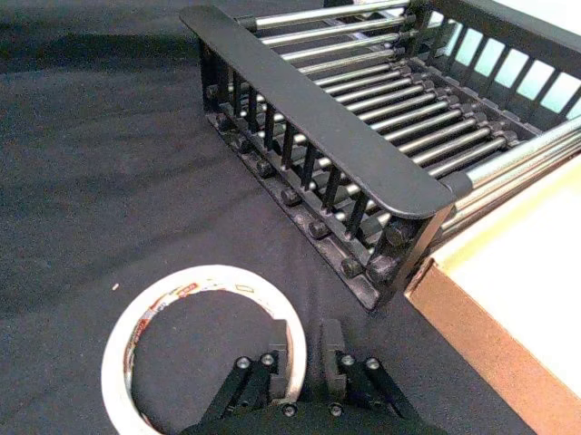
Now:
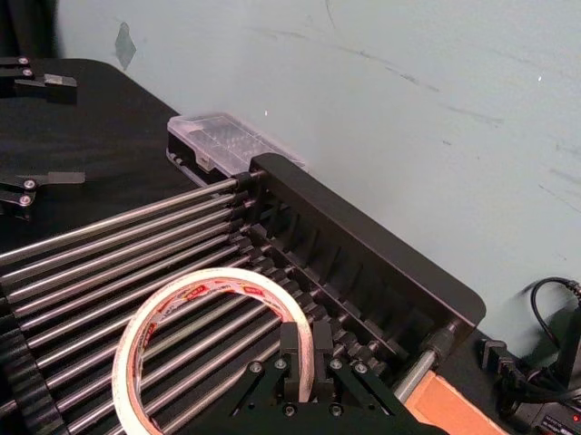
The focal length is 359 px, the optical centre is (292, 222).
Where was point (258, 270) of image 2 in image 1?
[419, 88]
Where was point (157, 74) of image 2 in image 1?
out of view
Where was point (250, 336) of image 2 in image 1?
[423, 123]
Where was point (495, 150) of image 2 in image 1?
out of view
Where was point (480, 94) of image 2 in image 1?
out of view
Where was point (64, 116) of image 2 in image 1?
out of view
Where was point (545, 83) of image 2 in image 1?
out of view
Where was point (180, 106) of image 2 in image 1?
out of view
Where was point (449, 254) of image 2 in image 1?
out of view
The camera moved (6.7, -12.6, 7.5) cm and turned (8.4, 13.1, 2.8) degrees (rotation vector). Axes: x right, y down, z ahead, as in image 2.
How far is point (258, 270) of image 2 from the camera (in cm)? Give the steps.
Match in image 1: (419, 88)
Lens distortion: small
Without the rotation = (419, 88) rotated by (-8.4, -13.1, -2.8) degrees = (324, 147)
Parallax in y = 147 - 270 = -123 px
Pixels from centre = 147 - 222 = -75 px
Depth = (focal length * move down - pixels from centre * move ahead) / parallax = (359 * (-12.6) - (-75) * 7.5) / (-123) = (-4523.4 - (-562.5)) / (-123) = -3960.9 / (-123) = 32.2 cm
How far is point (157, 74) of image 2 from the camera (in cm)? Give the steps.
Match in image 1: out of view, so can't triangulate
Estimated depth: about 58.3 cm
